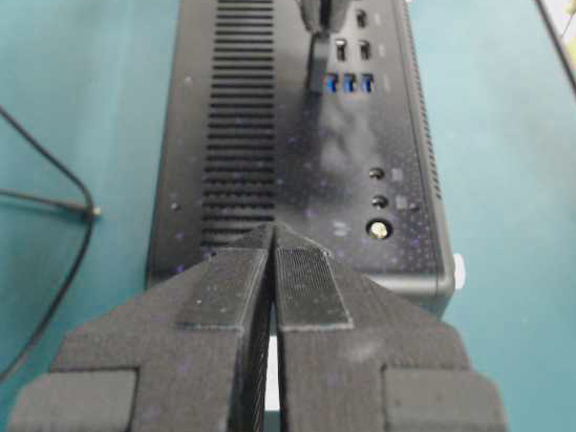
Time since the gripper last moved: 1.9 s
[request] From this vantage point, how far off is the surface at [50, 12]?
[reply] 65.8 cm
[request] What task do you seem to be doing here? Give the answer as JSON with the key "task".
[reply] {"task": "plugging a connector into or unplugging it from a port on a black electronic device"}
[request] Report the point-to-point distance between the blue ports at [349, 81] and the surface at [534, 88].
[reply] 35.8 cm
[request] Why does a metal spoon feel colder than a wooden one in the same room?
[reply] Metal conducts heat away from your hand faster than wood does.
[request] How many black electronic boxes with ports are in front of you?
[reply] Just one
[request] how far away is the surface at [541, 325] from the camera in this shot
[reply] 47.1 cm
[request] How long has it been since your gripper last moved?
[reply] 1.9 seconds
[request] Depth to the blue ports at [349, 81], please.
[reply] 32.8 cm
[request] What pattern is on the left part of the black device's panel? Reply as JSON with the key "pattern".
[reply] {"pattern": "rows of parallel ridged slots"}
